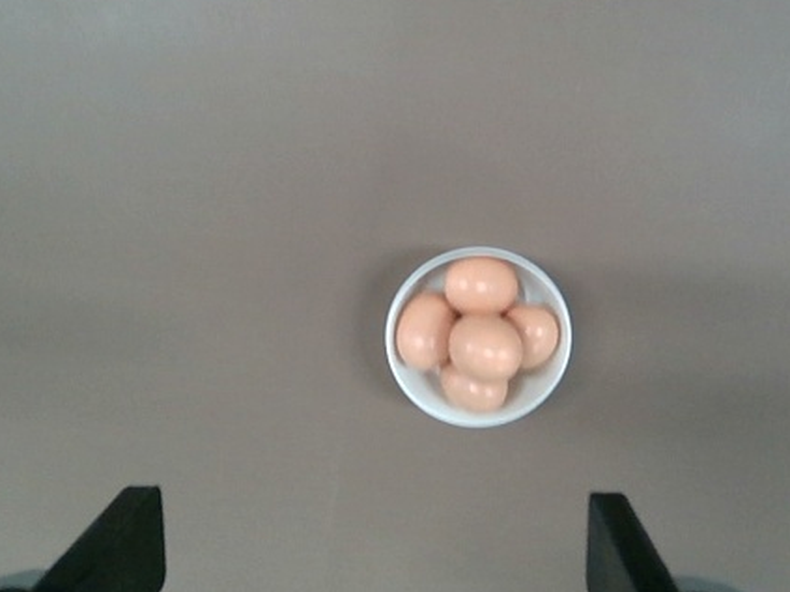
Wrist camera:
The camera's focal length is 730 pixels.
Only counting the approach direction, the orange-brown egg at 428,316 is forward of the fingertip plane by 29.4 cm.
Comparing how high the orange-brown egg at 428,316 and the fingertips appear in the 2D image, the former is higher.
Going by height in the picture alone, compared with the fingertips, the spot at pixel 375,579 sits lower.
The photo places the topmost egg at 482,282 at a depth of 45.3 cm.
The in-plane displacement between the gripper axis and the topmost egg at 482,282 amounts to 4.6 cm right and 0.2 cm up.
